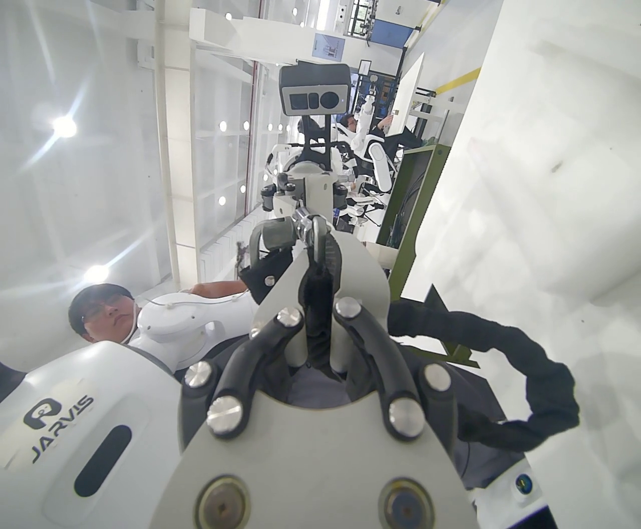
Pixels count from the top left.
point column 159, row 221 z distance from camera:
4.05 meters
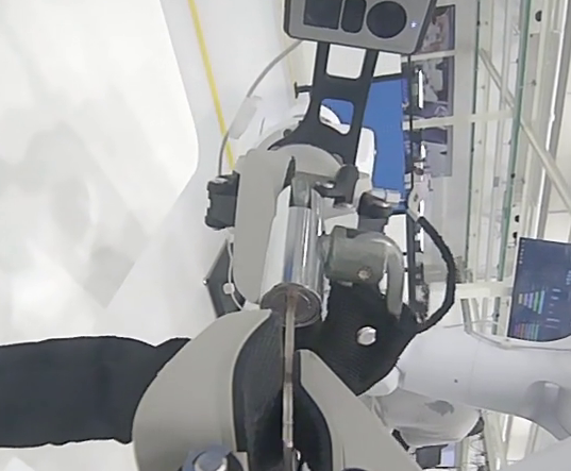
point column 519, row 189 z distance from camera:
5.68 meters
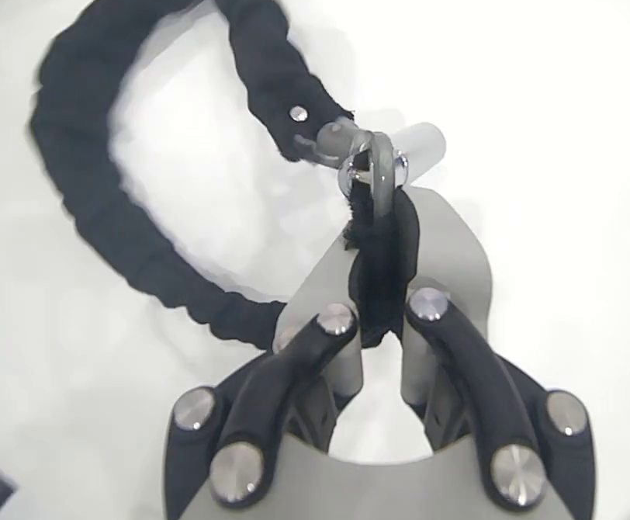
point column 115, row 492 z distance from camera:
0.25 meters
